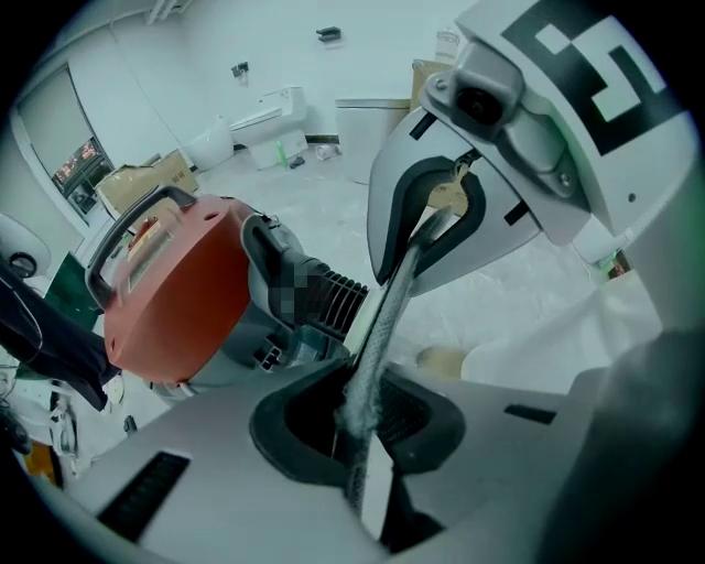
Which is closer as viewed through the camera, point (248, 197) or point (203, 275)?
point (203, 275)

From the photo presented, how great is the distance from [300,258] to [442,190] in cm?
86.7

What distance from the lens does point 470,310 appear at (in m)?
0.508

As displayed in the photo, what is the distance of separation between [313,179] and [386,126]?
0.591 m

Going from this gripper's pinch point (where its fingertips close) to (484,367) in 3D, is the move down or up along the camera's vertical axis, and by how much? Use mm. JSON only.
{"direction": "down", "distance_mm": 202}

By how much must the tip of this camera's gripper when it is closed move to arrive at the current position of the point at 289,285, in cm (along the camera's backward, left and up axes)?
(-0.2, 5.2, 4.9)

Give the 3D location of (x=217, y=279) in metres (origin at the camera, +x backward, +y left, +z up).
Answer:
(-0.098, 0.093, 0.000)

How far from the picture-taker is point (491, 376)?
0.361 m

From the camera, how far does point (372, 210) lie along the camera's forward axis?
9.9 centimetres

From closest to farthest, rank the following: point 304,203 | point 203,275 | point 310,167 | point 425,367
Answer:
point 203,275 < point 425,367 < point 304,203 < point 310,167

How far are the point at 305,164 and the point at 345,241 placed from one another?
0.973m

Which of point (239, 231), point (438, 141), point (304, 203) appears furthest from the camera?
point (304, 203)

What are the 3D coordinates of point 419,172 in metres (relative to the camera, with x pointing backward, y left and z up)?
(-0.076, -0.036, 0.057)

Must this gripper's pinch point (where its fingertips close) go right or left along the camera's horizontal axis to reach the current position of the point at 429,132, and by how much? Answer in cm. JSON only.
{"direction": "right", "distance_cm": 3.1}

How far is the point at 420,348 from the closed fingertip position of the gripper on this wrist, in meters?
0.432

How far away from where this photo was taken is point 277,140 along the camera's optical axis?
111.6 centimetres

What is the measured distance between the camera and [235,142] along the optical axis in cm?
170.9

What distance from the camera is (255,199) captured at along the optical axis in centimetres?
93.0

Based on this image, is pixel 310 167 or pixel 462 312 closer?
pixel 462 312

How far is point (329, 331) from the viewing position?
0.340ft

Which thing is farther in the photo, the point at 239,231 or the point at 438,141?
the point at 239,231

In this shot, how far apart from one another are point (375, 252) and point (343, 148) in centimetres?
98.5

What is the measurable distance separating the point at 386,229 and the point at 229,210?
12.0cm

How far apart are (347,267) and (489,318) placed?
55.6 centimetres

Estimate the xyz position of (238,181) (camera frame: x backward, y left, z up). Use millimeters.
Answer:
(-1145, 969, 841)

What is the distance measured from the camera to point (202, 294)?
0.090m

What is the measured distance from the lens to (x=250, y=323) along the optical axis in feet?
0.421
